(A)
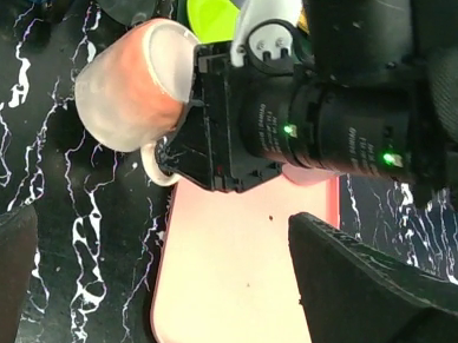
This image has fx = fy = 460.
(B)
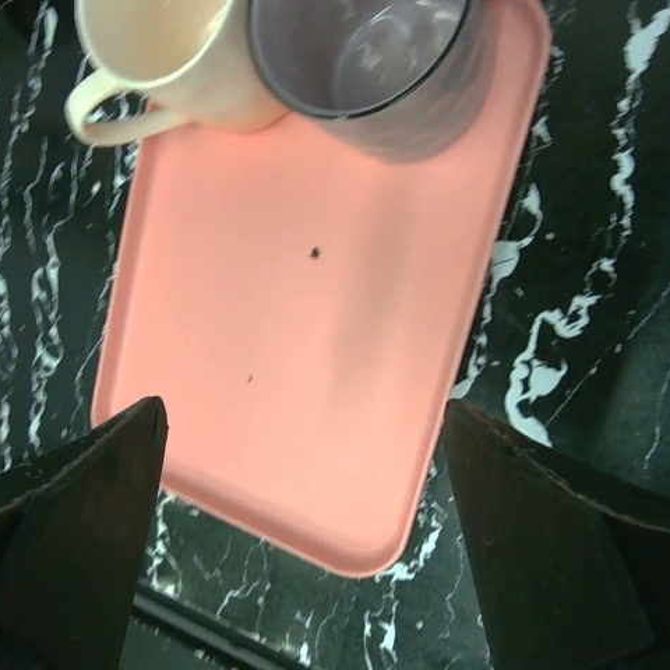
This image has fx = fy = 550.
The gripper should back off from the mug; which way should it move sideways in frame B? right
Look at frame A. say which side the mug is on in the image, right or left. left
